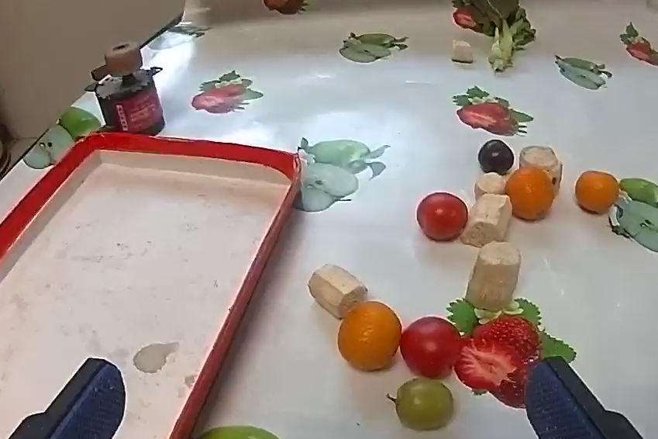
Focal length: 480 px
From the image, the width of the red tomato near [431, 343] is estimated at 3.1 cm.
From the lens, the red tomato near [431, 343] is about 23.0 cm away.
